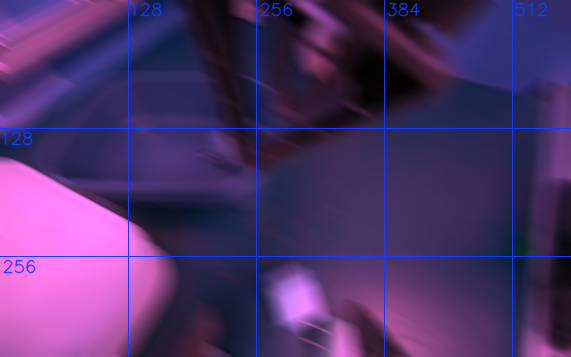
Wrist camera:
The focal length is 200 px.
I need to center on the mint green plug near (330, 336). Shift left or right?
right
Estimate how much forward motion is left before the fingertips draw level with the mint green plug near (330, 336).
around 4.2 centimeters
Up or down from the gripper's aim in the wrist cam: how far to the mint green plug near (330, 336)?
down by 10.3 centimeters
